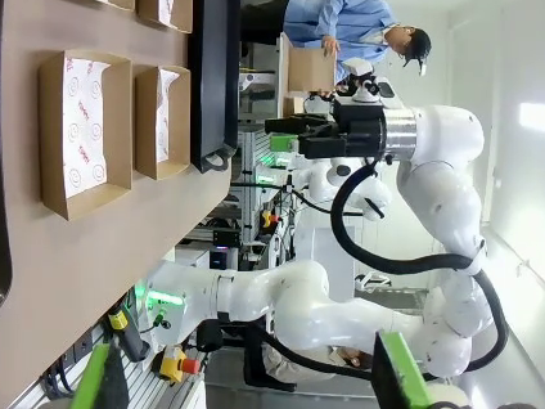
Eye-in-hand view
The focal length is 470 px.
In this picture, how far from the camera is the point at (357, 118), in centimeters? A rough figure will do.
65cm
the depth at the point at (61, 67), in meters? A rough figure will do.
0.35m
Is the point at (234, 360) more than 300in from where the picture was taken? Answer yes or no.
no
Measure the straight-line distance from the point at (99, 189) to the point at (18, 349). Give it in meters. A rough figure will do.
0.19m
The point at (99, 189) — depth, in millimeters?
460mm
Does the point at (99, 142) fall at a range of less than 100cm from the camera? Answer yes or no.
yes
